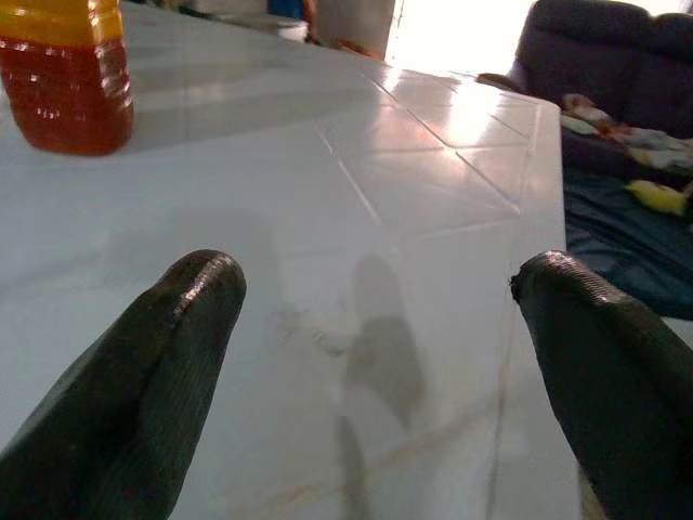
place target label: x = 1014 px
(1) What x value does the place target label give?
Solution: The label gives an x value of 1014 px.
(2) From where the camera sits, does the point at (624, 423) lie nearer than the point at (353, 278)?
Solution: yes
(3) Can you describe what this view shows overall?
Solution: Two dark gripper fingers reach over a shiny, pale tiled surface, with part of a container of coloured liquid at the upper left. Bright light comes in from the back, and a dark sofa with some cloth and other items on it is visible on the right.
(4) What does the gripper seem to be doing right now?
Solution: It seems to be held open over the surface with nothing between its fingers, though the exact task isn't clear.
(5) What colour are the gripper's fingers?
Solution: They are black or very dark grey.
